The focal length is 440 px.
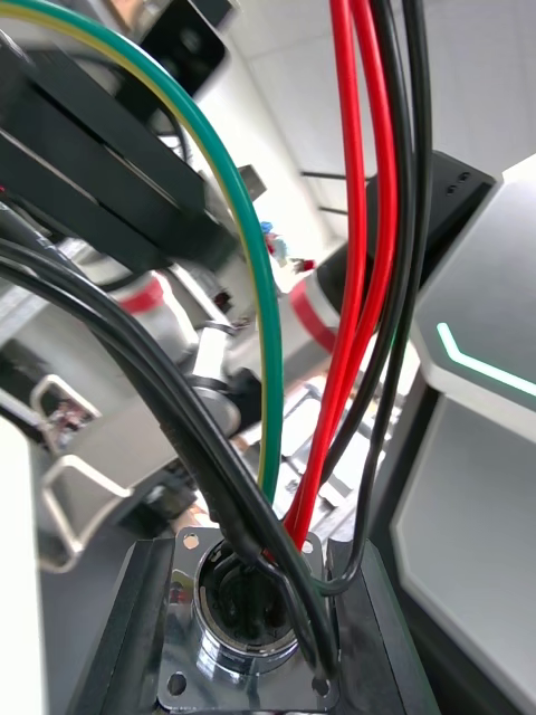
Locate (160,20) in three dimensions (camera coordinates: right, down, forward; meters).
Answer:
(-0.052, -0.169, 0.218)

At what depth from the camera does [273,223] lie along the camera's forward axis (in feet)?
10.30

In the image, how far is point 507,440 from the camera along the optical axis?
0.643ft

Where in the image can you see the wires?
(355,223)

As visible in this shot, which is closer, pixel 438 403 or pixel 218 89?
pixel 438 403

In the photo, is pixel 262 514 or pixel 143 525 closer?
pixel 262 514

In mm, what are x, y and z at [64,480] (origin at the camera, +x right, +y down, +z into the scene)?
(-582, 365, 1267)

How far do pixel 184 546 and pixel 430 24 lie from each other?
2.39 metres

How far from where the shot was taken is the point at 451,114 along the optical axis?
2108mm

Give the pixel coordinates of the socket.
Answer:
[239, 657]

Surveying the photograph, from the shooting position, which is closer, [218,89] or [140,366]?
[140,366]

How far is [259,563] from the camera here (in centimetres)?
8.2

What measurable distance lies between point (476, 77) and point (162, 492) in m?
2.55

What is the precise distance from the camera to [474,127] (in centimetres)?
208.3

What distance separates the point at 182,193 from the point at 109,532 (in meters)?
2.38

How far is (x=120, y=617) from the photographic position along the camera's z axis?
0.08m

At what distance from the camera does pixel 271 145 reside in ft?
9.97

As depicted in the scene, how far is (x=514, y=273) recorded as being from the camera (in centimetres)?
21.6

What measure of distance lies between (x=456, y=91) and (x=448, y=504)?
7.706 feet
